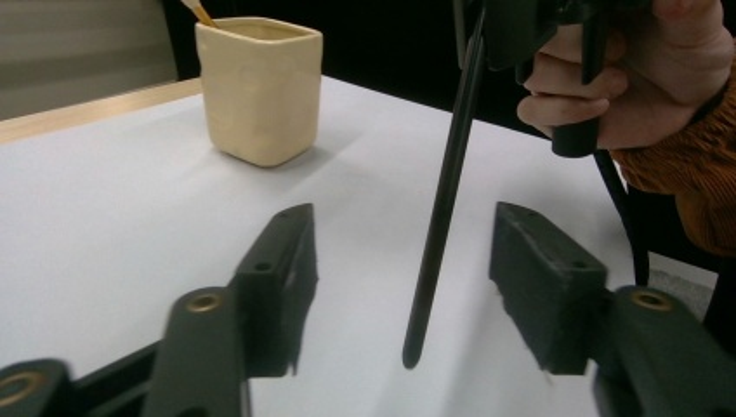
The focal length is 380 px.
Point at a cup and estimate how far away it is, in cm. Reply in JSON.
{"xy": [259, 52], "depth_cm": 27.8}
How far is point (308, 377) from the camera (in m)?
0.184
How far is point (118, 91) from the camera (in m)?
1.403
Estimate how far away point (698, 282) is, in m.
1.322
